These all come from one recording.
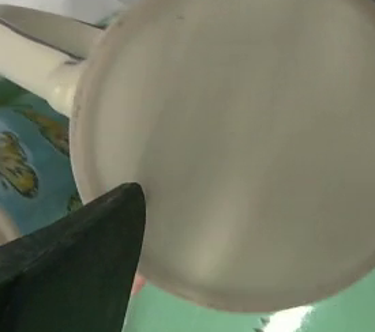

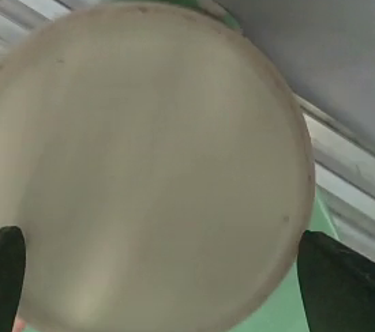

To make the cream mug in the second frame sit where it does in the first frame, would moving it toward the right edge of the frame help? yes
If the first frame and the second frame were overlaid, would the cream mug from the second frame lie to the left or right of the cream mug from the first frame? left
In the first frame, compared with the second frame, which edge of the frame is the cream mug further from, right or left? left
